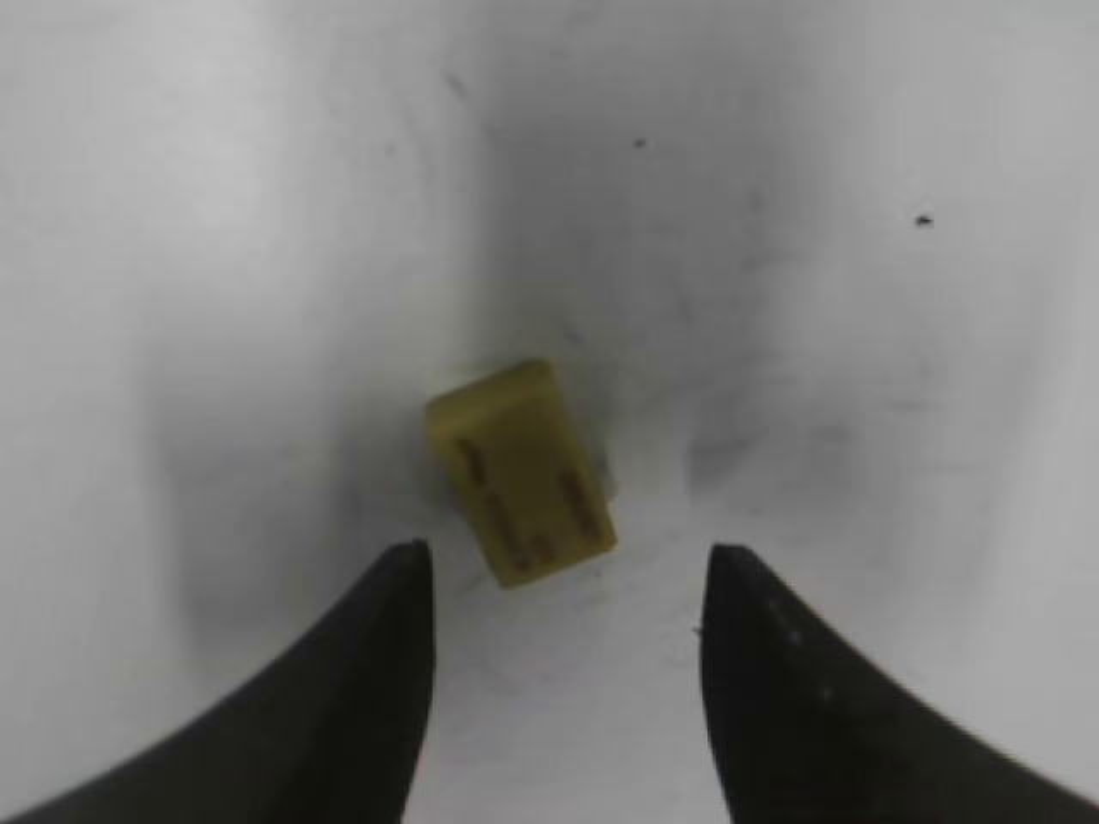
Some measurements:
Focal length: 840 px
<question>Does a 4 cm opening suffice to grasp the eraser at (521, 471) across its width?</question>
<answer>Yep.</answer>
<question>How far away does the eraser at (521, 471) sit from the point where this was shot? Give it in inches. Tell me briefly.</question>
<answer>The estimated depth of the eraser at (521, 471) from the camera is 5.4 in.</answer>
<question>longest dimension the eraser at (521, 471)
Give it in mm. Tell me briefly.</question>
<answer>In the real world, the longest dimension of the eraser at (521, 471) is about 36 mm.</answer>
